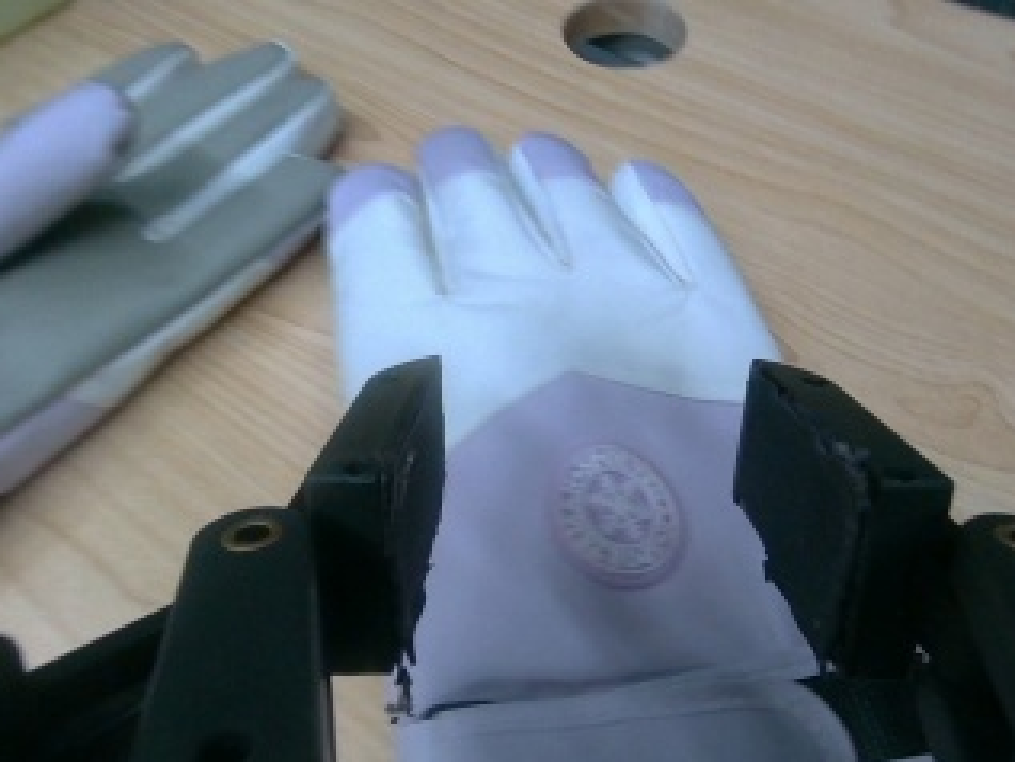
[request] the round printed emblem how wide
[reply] Around 2.5 cm
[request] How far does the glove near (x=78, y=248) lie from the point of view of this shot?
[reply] Around 19.5 cm
